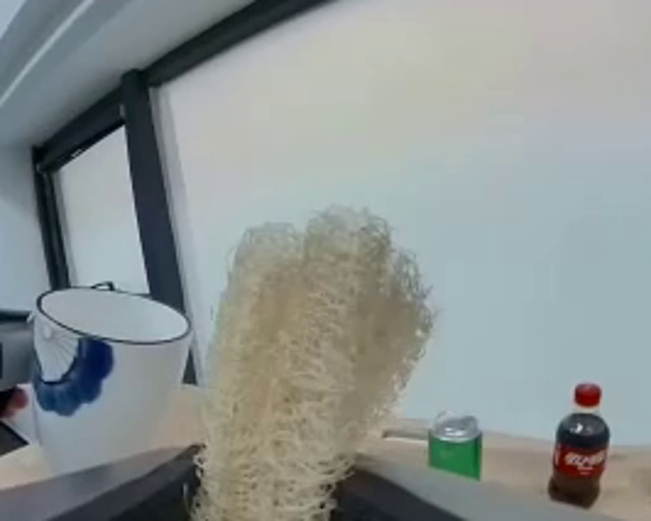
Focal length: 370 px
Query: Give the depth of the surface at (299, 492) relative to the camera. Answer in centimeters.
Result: 8.7
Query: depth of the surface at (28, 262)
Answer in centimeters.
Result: 151.0
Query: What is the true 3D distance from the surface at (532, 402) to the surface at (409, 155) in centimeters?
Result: 64.4
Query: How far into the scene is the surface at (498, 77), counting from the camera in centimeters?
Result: 76.0
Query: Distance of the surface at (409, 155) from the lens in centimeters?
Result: 87.1
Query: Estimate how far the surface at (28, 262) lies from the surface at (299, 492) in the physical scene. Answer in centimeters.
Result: 206.3
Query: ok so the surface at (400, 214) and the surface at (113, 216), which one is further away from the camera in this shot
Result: surface at (113, 216)
